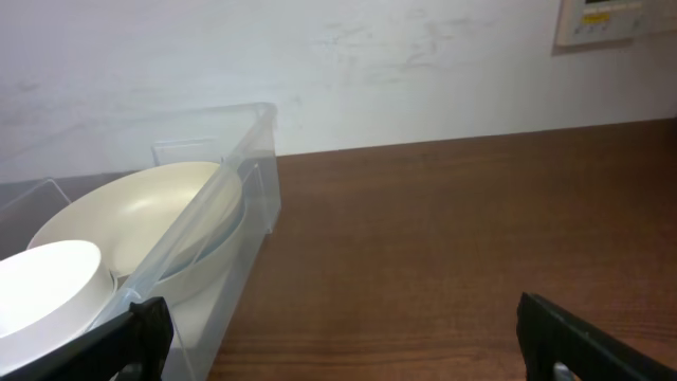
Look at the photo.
(1) How far is it from the fingertips to the white bowl at (57, 282)? Give it in mm. A rough figure will do.
Solution: I estimate 184 millimeters.
